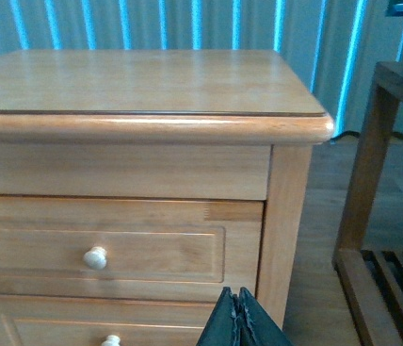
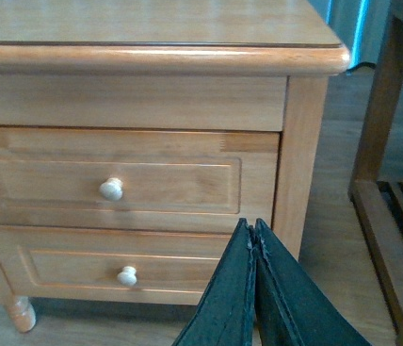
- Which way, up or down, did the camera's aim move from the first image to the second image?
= down
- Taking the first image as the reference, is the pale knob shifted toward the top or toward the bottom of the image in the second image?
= toward the top
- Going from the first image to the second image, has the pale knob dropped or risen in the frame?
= risen
